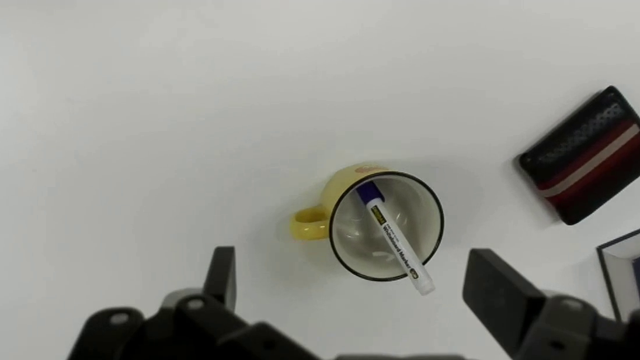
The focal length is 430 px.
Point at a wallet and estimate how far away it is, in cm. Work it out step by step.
Pixel: (583, 158)
Opposite edges: (562, 121), (618, 193)
Size in pixels = sqrt((618 - 562)^2 + (193 - 121)^2) = 91 px
Physical size ≈ 8.9 cm
Distance from the camera = focal length * physical size / size in pixels = 430 * 8.9 / 91 = 42.1 cm
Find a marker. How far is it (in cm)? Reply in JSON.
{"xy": [396, 238], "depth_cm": 36.6}
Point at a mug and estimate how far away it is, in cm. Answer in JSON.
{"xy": [416, 204], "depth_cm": 39.0}
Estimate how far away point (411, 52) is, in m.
0.40
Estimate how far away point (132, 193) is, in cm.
42.7
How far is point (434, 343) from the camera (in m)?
0.48
